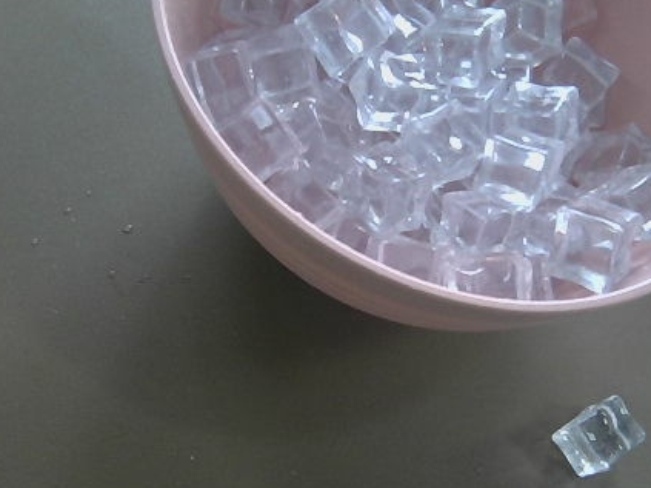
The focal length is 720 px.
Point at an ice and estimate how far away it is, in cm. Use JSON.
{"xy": [602, 431], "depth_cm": 29.8}
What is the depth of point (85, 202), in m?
0.285
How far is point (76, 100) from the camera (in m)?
0.299
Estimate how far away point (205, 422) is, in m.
0.265
